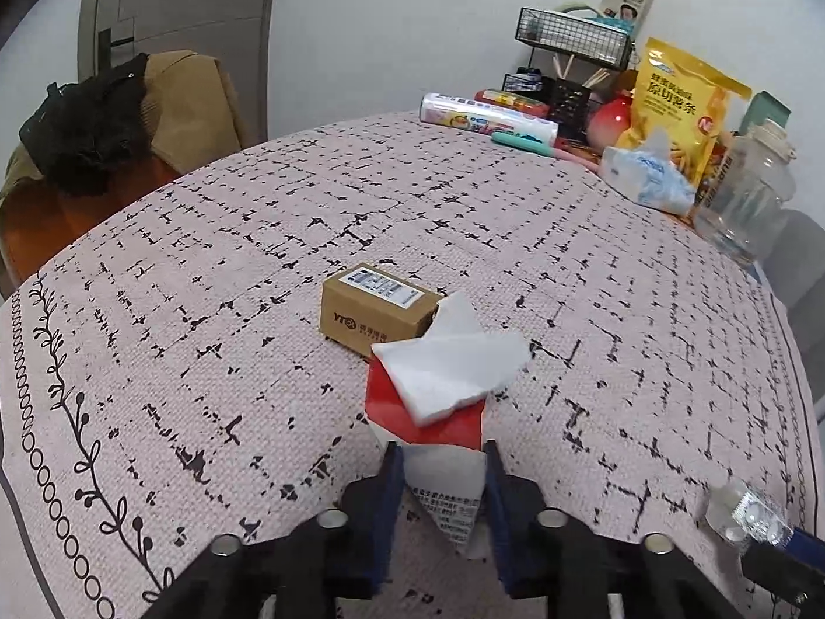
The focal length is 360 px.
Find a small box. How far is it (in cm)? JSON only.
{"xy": [369, 305], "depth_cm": 14.0}
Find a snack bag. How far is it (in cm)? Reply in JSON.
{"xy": [664, 103], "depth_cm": 40.3}
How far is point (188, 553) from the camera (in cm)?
9.2
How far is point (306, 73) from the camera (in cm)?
104.2
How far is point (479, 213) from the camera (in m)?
0.270
